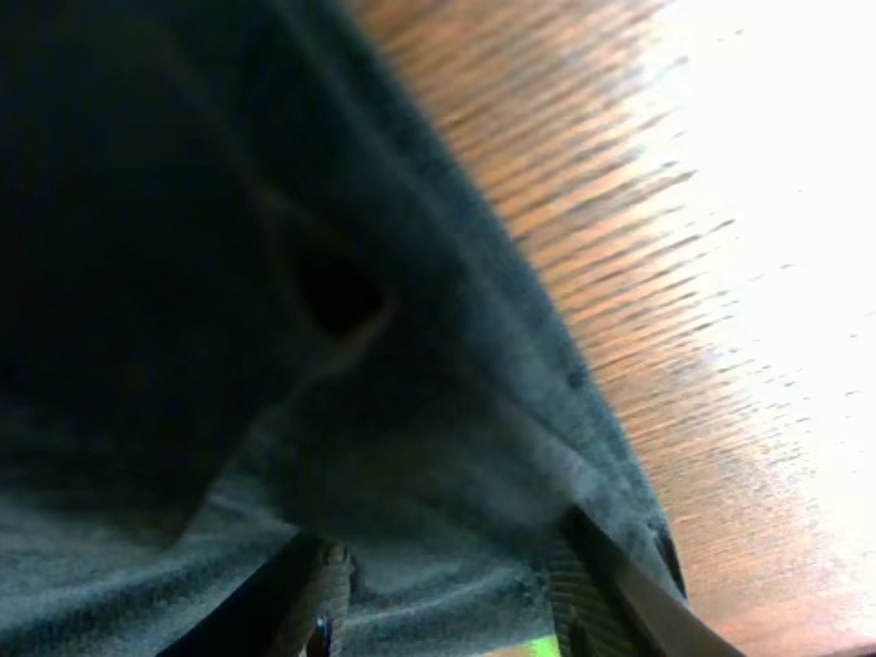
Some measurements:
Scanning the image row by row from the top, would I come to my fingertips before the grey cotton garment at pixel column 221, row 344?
No
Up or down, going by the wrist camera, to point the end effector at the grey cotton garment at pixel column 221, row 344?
Up
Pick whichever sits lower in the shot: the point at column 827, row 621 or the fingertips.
The point at column 827, row 621
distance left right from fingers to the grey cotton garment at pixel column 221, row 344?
1 inch left
